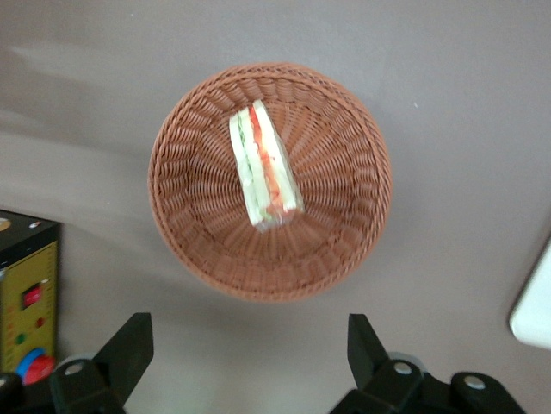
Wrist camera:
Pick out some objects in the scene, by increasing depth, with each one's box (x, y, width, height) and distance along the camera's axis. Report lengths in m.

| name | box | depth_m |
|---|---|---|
| wrapped sandwich | [229, 100, 75, 132] | 0.333 |
| yellow black box | [0, 210, 60, 173] | 0.417 |
| brown wicker basket | [148, 63, 244, 239] | 0.432 |

